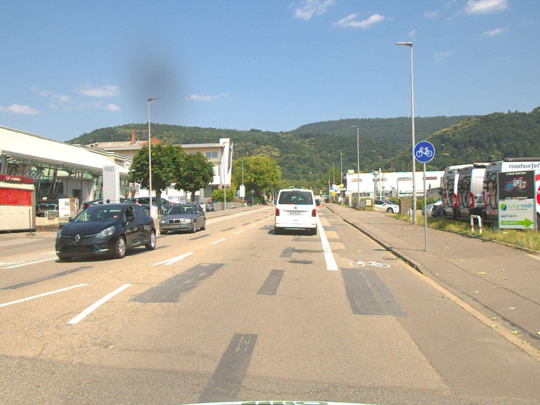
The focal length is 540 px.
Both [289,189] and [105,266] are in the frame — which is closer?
[105,266]

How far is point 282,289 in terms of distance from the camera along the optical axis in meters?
9.72

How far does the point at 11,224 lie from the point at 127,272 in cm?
1851

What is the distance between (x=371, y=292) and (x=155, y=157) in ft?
126

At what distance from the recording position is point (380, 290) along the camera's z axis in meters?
9.75

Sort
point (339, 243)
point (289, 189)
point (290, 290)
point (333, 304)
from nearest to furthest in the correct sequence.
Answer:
point (333, 304) < point (290, 290) < point (339, 243) < point (289, 189)

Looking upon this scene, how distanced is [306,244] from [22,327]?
1334 cm

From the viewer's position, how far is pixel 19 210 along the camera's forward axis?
2793 centimetres

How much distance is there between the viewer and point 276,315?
7535 mm

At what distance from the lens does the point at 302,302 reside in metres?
8.49

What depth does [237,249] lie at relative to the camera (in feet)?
55.0

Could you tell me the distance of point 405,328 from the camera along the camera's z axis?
277 inches

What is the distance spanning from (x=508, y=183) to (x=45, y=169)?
33.4 metres

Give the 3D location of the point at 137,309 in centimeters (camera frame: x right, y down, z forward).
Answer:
(-188, 145, 770)

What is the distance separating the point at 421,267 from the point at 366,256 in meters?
2.89

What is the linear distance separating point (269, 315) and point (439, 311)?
259 centimetres

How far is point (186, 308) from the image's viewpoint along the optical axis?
25.4 ft

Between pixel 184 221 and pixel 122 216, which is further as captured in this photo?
pixel 184 221

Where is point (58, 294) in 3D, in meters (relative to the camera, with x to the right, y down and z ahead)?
(-3.45, 1.43, 8.82)

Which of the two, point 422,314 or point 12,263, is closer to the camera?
point 422,314

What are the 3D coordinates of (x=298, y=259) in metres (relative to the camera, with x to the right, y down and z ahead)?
(0.77, 1.44, 14.62)

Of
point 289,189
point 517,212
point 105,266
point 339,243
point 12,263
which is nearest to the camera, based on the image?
point 105,266

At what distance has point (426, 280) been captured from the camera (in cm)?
1123
